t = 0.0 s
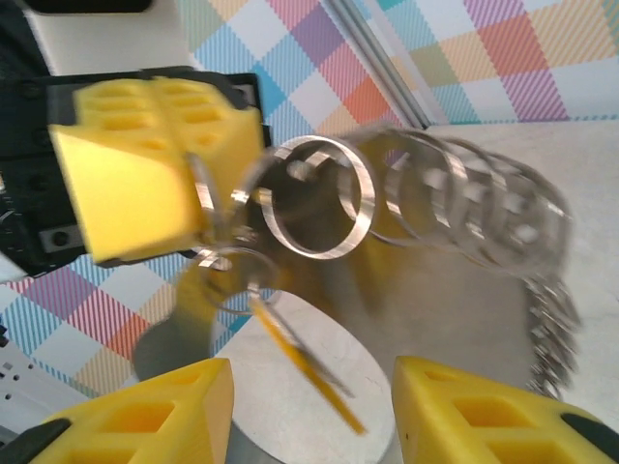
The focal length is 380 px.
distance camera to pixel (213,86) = 12 cm
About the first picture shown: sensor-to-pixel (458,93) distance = 72 cm
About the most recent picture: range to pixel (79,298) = 71 cm
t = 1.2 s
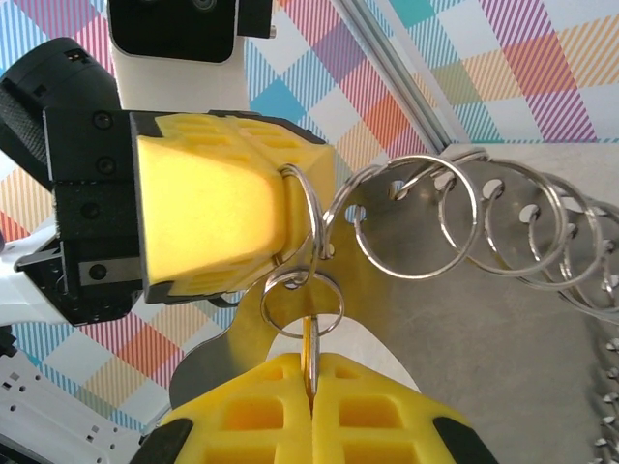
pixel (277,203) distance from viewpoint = 7 cm
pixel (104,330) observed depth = 72 cm
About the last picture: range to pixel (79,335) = 71 cm
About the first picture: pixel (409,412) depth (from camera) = 8 cm
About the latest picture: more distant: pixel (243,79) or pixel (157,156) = pixel (243,79)
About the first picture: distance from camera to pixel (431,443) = 7 cm
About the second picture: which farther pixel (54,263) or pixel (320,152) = pixel (54,263)
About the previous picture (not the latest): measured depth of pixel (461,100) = 73 cm
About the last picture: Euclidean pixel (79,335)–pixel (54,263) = 57 cm
